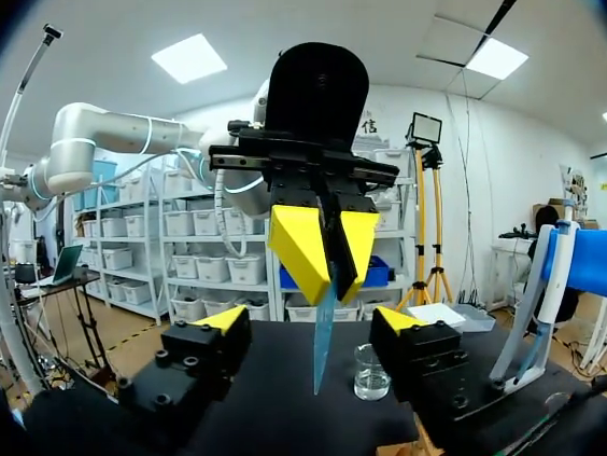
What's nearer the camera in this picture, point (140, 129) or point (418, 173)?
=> point (140, 129)
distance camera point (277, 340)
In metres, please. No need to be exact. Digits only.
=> 0.5
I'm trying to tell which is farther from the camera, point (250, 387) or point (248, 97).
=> point (248, 97)
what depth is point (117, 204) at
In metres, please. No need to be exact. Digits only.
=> 2.0
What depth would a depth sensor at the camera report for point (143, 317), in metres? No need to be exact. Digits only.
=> 2.1
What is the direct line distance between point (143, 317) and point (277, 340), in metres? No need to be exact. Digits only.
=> 2.6
